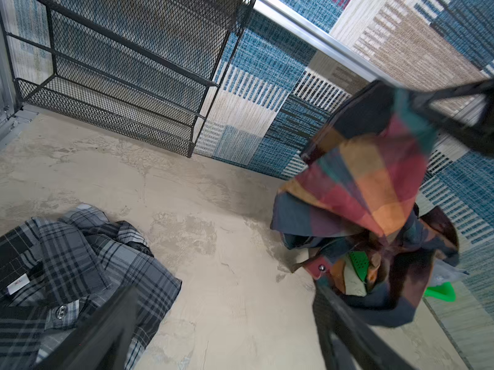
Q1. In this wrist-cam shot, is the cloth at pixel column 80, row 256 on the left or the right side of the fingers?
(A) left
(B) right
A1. A

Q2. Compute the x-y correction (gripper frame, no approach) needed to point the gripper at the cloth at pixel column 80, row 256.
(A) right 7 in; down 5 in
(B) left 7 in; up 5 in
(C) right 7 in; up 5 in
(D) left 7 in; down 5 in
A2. D

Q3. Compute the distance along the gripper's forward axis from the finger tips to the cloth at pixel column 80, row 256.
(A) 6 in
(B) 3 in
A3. A

